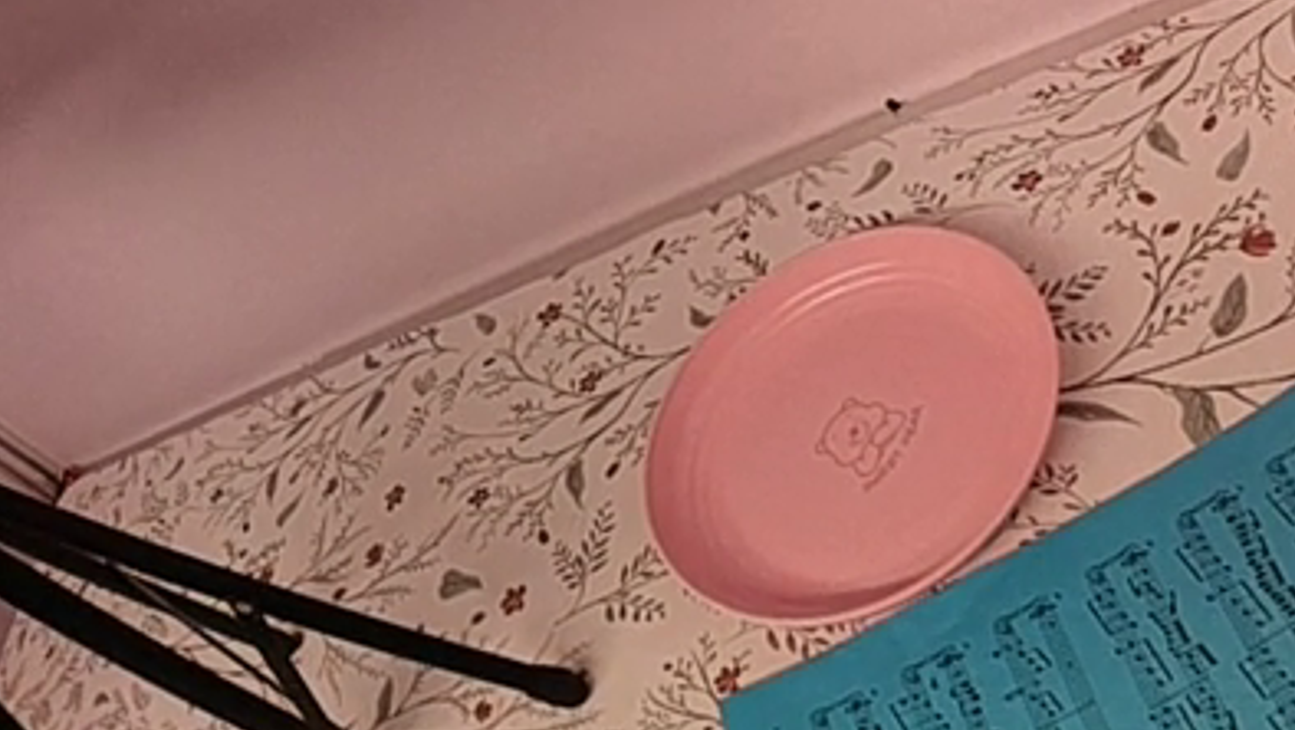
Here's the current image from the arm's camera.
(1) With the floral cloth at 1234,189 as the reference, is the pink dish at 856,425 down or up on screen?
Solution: Down
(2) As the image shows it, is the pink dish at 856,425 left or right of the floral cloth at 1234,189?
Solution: Left
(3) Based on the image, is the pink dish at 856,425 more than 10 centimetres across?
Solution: Yep
